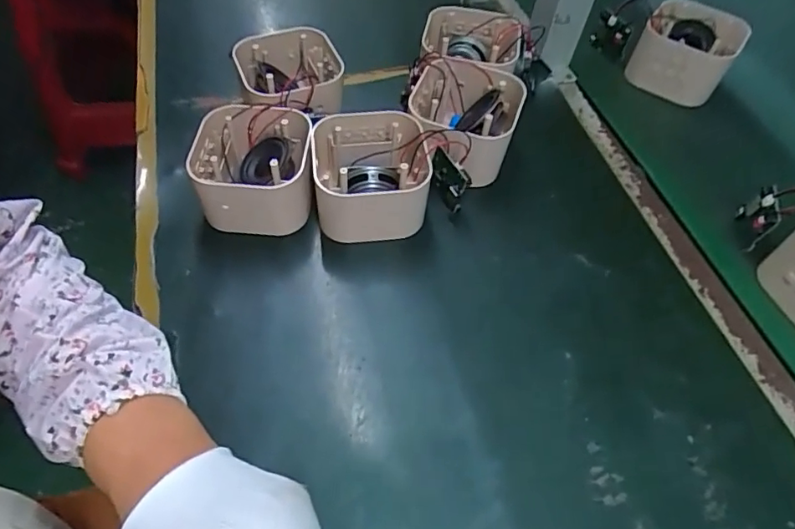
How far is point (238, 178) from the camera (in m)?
0.407
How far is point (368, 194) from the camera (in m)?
0.406
